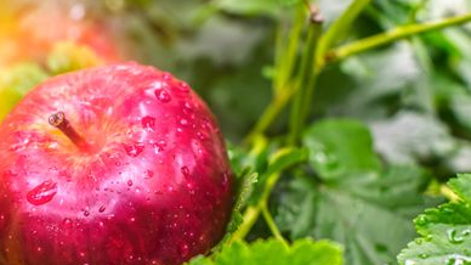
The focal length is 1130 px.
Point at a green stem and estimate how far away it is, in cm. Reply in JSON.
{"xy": [305, 80], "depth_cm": 38.3}
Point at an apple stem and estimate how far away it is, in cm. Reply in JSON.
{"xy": [67, 129], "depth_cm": 32.5}
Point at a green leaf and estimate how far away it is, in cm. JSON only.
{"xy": [353, 201], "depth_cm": 37.7}
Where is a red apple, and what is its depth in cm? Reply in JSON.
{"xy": [103, 184], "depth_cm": 30.8}
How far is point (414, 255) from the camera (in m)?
0.294
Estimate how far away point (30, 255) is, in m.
0.314
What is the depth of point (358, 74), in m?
0.471
